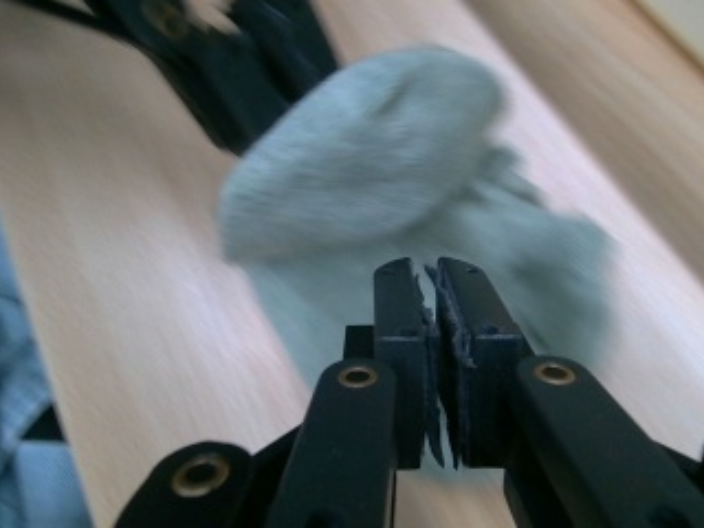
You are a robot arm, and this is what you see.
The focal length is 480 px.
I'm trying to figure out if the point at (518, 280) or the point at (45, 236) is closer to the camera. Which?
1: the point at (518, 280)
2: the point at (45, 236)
1: the point at (518, 280)
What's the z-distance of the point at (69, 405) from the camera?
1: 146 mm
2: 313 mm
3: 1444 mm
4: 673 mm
1: 146 mm
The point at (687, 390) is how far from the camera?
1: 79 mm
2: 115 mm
2: 115 mm
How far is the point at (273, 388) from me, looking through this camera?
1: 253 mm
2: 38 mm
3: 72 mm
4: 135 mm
4: 135 mm
